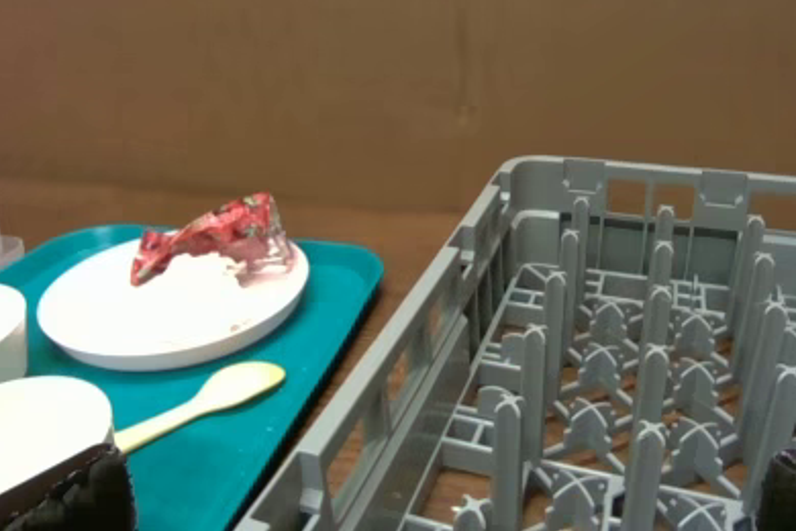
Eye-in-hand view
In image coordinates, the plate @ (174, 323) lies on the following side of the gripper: left.
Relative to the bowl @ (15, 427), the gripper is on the right.
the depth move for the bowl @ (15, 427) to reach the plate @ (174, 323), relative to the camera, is farther
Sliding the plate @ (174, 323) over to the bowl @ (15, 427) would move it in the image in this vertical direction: down.
